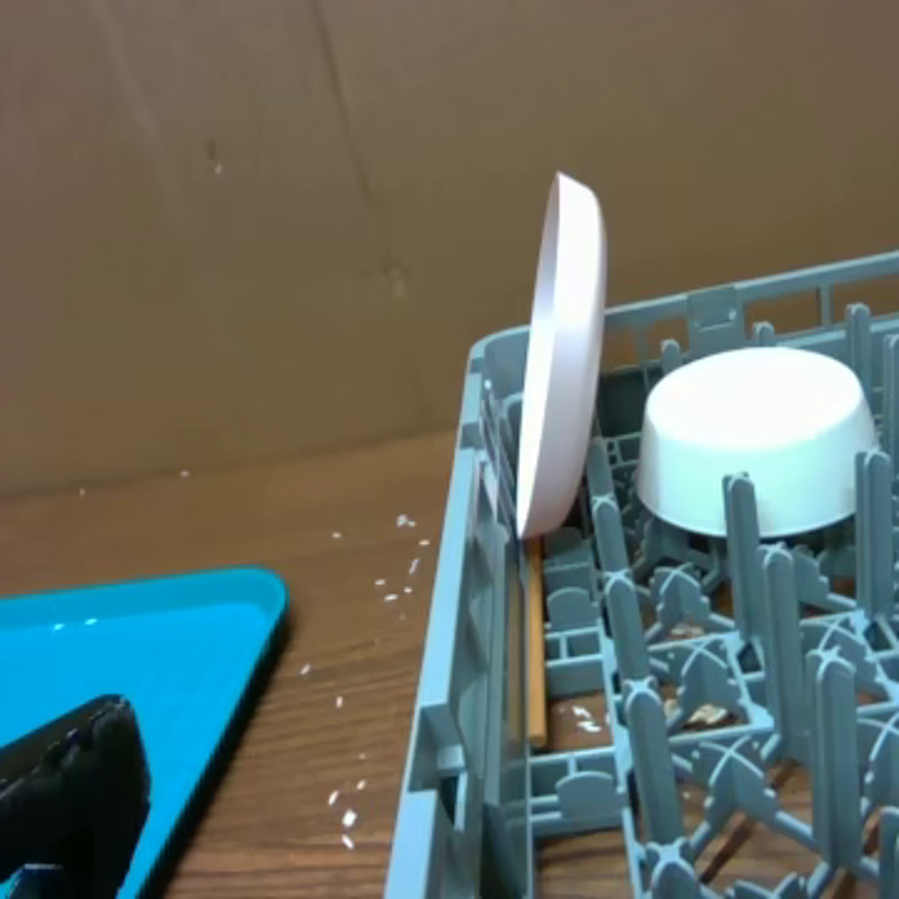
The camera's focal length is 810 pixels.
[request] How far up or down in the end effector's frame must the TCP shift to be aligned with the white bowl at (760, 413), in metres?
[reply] Go 0.063 metres down.
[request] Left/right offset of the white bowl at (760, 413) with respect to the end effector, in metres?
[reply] Probably 0.100 metres right.
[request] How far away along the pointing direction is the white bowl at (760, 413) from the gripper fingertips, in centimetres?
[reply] 25.7 centimetres more.
